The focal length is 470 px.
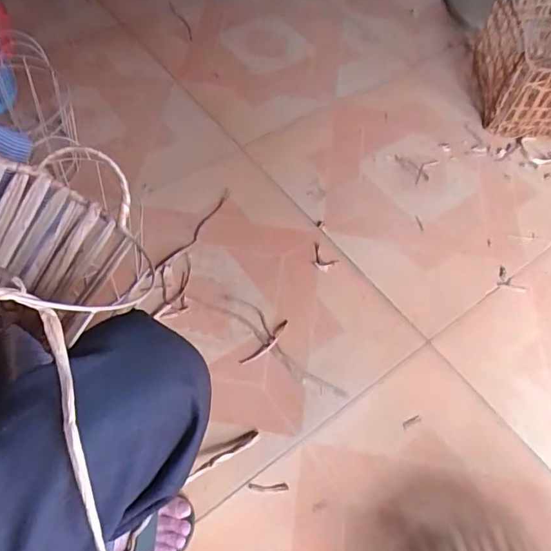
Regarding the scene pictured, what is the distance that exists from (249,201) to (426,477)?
24.18 inches

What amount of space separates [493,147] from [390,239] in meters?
0.372

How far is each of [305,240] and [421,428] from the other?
402mm

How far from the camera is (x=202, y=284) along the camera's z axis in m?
0.890

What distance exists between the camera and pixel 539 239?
1.036 m

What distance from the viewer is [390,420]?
0.812 m

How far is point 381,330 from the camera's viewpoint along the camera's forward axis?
87.8cm

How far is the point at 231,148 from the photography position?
1057 mm

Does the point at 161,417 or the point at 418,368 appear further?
the point at 418,368

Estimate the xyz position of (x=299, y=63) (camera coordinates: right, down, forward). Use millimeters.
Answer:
(65, -612, 1353)

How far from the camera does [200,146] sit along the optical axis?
3.448 ft

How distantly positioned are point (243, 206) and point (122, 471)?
2.477 ft

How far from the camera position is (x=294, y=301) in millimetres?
891

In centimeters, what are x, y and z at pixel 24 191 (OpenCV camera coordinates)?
(-26.9, -8.9, 48.2)

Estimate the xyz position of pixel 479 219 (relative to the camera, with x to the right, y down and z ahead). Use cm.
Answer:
(43.1, -12.2, 104.6)

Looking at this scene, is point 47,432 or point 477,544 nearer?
point 47,432

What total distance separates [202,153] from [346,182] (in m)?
0.329

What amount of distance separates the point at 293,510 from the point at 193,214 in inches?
23.26

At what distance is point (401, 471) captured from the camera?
0.777 metres

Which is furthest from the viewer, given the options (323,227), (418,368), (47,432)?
(323,227)

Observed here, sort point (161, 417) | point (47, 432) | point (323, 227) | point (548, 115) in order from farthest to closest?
point (548, 115) → point (323, 227) → point (161, 417) → point (47, 432)

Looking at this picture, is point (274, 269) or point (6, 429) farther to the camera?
point (274, 269)

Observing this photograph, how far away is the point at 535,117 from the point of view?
1126mm
